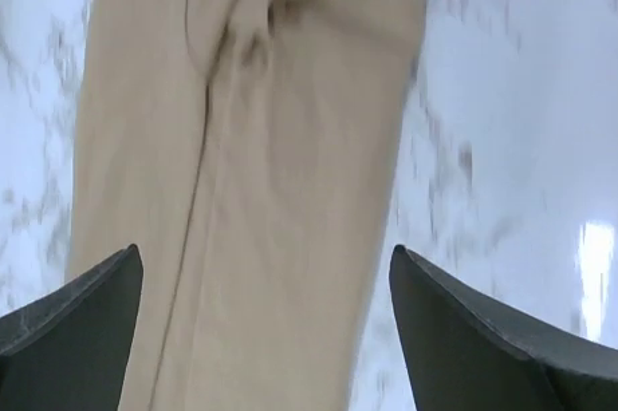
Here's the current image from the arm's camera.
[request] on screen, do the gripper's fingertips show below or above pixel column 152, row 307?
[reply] Above.
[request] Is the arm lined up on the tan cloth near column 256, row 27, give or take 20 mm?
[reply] No.
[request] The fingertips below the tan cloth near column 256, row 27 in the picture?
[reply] Yes.
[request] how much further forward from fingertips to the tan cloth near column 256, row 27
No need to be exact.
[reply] Approx. 8 in.
